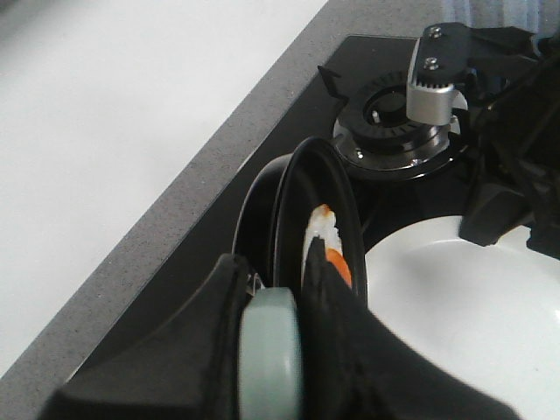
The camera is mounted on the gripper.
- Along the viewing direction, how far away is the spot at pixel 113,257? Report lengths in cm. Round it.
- roughly 58 cm
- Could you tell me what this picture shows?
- A gripper holds a dark pan tilted up, with something white and orange inside it, near a white plate and a stove burner on a black surface.
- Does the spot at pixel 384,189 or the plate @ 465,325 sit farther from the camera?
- the spot at pixel 384,189
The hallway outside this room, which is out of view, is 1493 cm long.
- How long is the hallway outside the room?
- 1493 cm
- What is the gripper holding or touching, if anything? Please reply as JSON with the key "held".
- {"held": "dark pan with a pale green part on its handle"}
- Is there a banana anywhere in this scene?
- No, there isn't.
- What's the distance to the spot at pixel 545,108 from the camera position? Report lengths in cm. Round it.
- roughly 22 cm
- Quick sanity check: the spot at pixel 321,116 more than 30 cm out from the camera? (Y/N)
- Y
